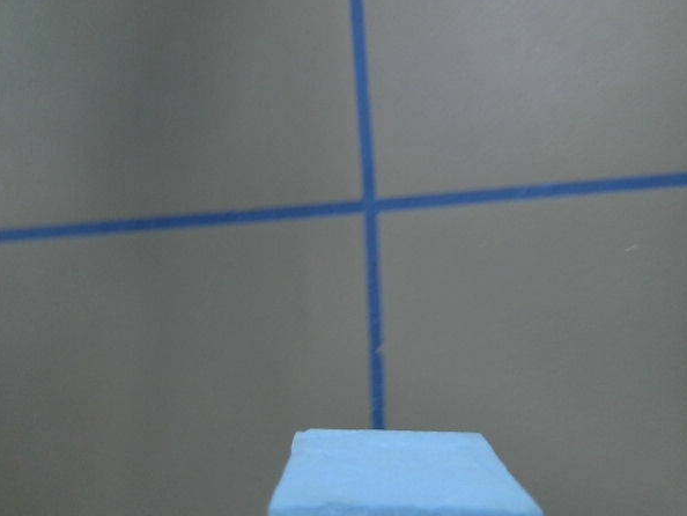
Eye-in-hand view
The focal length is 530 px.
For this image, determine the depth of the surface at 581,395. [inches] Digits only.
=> 15.5
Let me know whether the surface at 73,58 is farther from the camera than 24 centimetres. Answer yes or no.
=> yes
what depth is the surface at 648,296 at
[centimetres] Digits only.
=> 39.6
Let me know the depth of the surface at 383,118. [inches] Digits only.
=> 16.7
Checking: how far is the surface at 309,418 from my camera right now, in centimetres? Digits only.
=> 40.8
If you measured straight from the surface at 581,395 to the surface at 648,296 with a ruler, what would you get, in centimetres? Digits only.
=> 8.9
